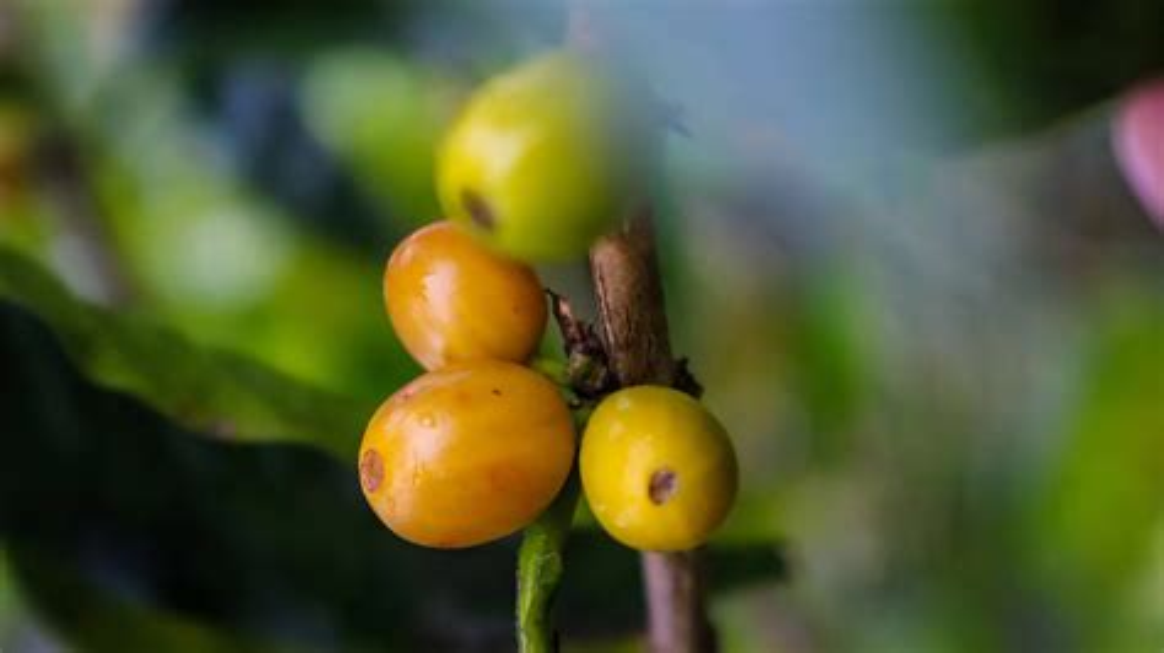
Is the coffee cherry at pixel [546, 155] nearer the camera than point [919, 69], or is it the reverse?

coffee cherry at pixel [546, 155]

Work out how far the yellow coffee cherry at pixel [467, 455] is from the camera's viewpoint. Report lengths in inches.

6.7

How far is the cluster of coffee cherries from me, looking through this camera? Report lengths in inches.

7.0

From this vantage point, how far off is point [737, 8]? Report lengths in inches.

7.0

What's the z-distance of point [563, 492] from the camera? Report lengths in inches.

7.0

